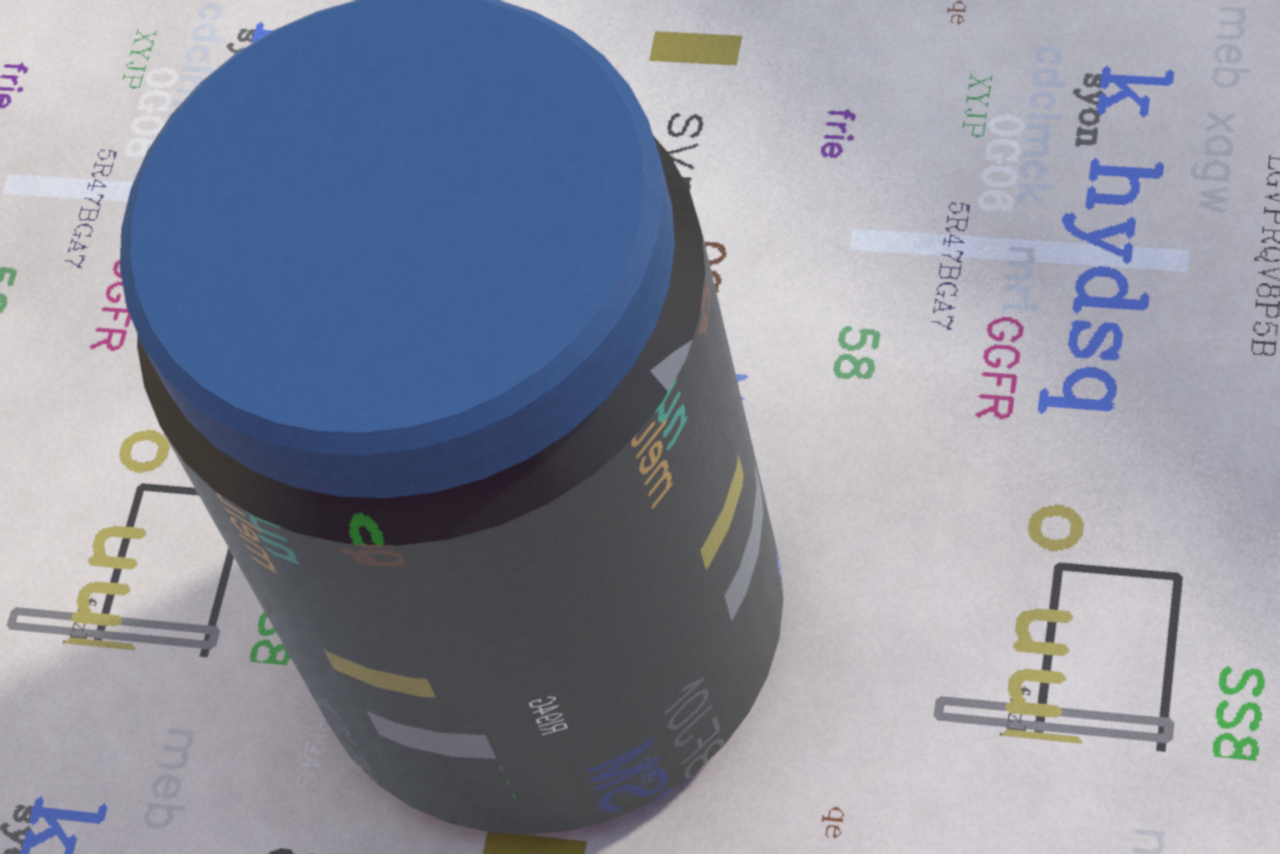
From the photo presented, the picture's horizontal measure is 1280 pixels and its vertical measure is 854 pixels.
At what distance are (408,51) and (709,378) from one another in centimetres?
5.8

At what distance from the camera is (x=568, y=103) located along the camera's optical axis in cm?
39.4

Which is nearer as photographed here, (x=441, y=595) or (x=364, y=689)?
(x=441, y=595)

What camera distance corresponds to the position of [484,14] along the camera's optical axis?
0.403 meters

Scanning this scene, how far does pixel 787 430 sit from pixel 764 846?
0.073 meters

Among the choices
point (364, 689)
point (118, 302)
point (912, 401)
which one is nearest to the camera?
point (364, 689)

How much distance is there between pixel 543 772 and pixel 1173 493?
11.3cm

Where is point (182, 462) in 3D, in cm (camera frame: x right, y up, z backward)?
(-6.0, -0.5, -40.5)

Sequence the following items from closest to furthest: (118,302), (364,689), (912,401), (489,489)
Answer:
(489,489) → (364,689) → (912,401) → (118,302)

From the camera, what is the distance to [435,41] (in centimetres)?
40.2

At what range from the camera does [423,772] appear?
1.497ft

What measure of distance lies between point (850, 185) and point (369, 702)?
0.462 feet

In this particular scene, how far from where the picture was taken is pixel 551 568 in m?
0.402

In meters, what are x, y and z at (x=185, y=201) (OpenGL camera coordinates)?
(-0.058, 0.029, -0.395)

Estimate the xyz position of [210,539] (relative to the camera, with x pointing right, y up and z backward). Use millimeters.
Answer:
(-71, -19, -512)

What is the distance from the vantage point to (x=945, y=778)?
0.471 meters

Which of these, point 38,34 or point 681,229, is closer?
point 681,229

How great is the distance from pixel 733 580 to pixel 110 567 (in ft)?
0.397

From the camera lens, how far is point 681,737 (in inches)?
18.08

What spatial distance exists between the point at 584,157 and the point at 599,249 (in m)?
0.014

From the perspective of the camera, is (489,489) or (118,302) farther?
(118,302)

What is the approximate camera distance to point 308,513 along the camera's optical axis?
39.1 cm

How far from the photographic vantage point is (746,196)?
530mm
